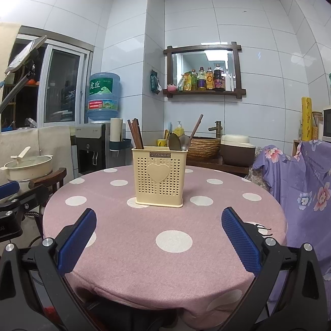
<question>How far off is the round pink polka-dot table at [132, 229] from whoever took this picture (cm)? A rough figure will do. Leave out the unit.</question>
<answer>31</answer>
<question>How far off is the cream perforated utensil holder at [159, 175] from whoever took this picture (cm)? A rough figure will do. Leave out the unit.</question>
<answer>40</answer>
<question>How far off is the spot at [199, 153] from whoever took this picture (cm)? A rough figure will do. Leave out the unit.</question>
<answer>104</answer>
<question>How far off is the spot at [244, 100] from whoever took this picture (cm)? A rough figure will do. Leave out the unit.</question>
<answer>118</answer>
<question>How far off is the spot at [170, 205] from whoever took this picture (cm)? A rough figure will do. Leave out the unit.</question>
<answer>42</answer>
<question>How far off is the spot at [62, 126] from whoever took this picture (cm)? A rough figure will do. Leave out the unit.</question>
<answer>101</answer>
